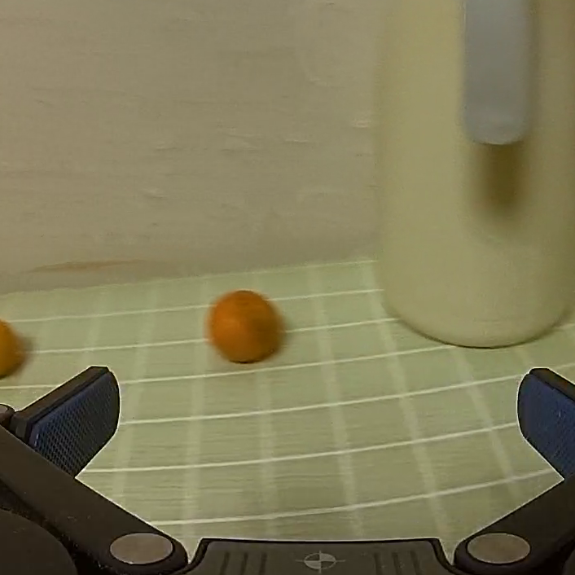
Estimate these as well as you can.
Prompt: If this photo were flipped horizontally, left to right, would the orange fruit at (246, 327) be on the left or right side of the cream thermos jug?
Response: right

Prompt: From the viewpoint of someone looking back toward the camera, is the cream thermos jug on their right or left?
Response: left

Prompt: Turn the image a quarter turn counterclockwise. Which of the cream thermos jug or the orange fruit at (246, 327) would then be further right?
Response: the orange fruit

Prompt: Would a photo of the cream thermos jug taken from the same distance as one of the orange fruit at (246, 327) show it smaller?
Response: no

Prompt: Claim one says the cream thermos jug is the smaller object; claim two says the orange fruit at (246, 327) is the smaller object. Which is wrong, claim two or claim one?
Response: claim one

Prompt: Under the convention that brightness falls off with distance from the lens in a depth image, which object shows up more dimly, the cream thermos jug or the orange fruit at (246, 327)?
Response: the orange fruit

